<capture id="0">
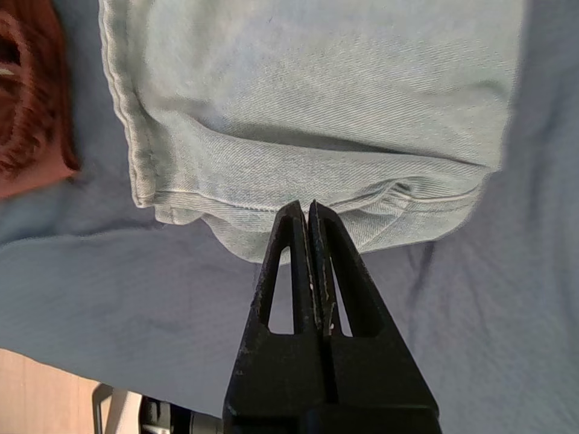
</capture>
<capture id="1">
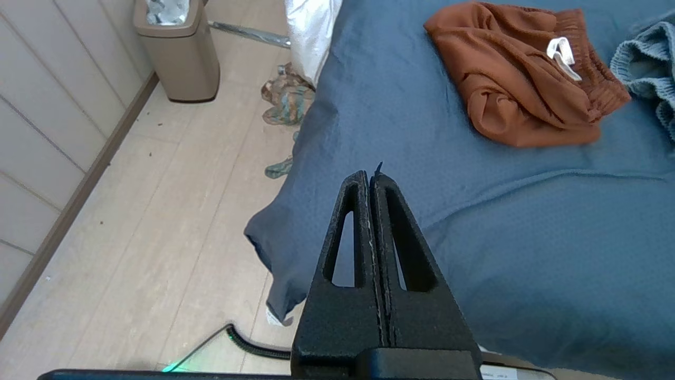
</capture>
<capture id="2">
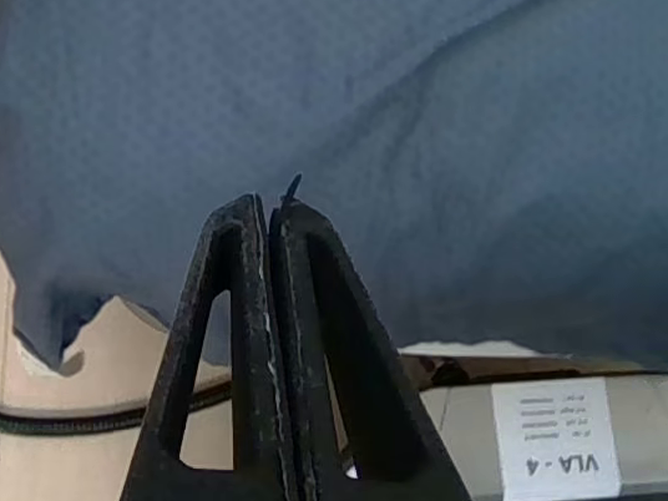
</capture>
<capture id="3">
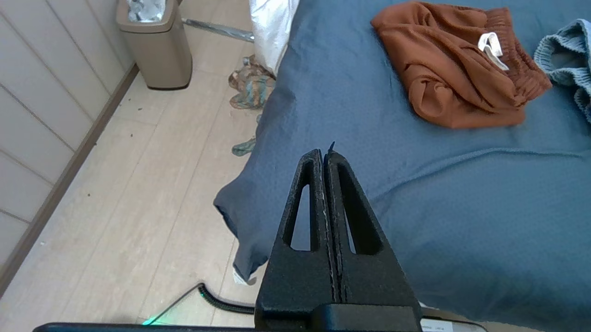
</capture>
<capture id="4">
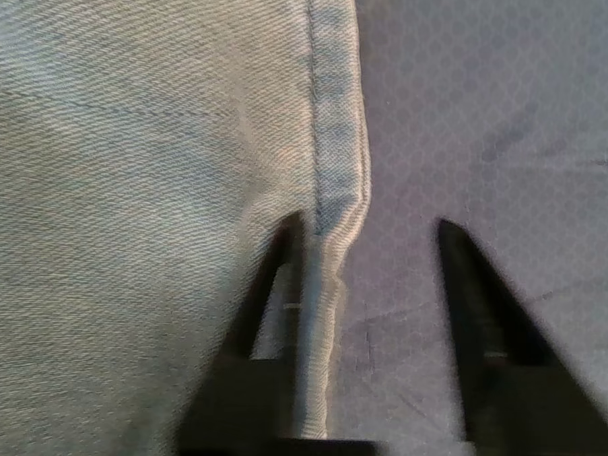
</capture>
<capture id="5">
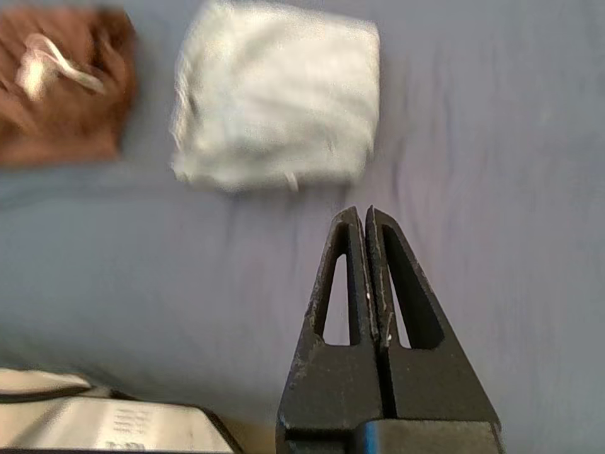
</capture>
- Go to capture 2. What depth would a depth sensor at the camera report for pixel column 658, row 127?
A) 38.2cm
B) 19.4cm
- A) 38.2cm
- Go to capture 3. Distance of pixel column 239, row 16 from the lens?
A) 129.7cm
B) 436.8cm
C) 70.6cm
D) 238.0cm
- A) 129.7cm
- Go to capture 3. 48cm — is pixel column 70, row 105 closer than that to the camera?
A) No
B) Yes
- A) No
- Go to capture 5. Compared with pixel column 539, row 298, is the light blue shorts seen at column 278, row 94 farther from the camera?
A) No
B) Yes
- B) Yes
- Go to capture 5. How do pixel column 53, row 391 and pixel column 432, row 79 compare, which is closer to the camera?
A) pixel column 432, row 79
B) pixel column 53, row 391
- A) pixel column 432, row 79
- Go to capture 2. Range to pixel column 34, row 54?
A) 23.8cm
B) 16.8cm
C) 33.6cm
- C) 33.6cm
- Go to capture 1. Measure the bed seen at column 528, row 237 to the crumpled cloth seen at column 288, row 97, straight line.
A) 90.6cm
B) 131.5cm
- A) 90.6cm
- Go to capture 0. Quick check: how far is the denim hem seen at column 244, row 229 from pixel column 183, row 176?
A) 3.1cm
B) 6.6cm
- B) 6.6cm
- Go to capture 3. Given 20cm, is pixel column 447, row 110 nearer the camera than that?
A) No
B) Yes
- A) No
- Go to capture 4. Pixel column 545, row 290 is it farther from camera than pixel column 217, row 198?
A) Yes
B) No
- A) Yes
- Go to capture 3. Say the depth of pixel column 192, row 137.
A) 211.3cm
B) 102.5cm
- B) 102.5cm
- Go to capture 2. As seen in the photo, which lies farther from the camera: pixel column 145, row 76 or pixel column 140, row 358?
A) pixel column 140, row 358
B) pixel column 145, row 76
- A) pixel column 140, row 358
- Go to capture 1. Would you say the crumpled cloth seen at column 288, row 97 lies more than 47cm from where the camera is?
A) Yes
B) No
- A) Yes
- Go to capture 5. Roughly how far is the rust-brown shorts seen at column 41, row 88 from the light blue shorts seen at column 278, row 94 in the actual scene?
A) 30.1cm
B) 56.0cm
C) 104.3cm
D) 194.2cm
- A) 30.1cm
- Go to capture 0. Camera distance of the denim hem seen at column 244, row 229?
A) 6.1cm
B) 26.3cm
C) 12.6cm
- B) 26.3cm
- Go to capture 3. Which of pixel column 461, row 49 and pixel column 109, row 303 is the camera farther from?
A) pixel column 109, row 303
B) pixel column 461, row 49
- A) pixel column 109, row 303
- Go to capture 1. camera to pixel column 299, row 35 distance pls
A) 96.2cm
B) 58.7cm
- A) 96.2cm
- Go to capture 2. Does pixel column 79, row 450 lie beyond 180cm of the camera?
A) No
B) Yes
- A) No
